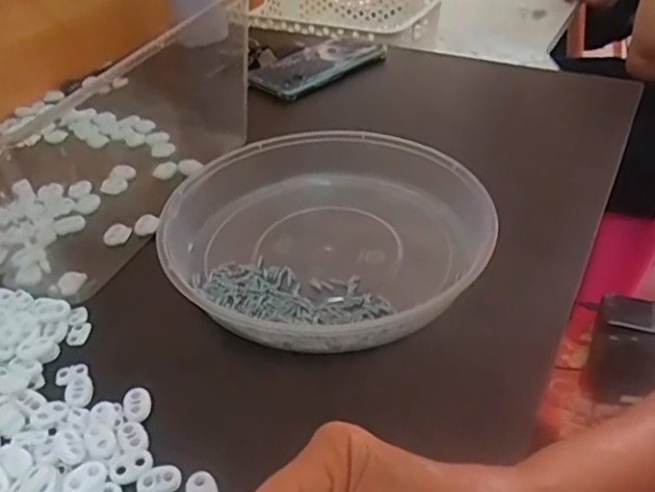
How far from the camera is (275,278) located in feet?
1.468

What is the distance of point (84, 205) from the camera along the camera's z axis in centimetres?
53.4

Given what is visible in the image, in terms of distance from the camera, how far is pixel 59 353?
405 millimetres

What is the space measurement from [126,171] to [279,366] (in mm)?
269

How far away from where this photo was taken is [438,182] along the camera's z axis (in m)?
0.507

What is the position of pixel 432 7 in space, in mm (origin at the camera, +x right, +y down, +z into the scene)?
(166, -375, 983)

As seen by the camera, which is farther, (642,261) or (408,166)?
(642,261)

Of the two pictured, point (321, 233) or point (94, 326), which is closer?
point (94, 326)

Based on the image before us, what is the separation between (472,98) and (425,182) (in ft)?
1.011

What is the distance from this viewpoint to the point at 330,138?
1.800ft

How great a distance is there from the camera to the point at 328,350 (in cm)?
38.8

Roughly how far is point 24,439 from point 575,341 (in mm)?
676

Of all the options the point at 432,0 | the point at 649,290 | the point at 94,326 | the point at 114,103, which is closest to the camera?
the point at 94,326

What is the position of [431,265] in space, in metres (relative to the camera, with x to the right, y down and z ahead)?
(0.075, 0.014, 0.452)

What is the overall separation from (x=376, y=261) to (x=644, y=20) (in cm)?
69.4

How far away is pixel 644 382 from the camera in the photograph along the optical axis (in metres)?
0.711

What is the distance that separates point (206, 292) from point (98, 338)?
0.077m

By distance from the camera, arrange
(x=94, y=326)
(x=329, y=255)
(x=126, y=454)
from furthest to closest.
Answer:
(x=329, y=255) > (x=94, y=326) > (x=126, y=454)

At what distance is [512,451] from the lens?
354mm

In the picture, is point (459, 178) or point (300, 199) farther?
point (300, 199)

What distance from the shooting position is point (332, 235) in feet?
1.589

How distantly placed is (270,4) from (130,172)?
623 mm

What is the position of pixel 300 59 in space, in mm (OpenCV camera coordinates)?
(-33, -224, 753)
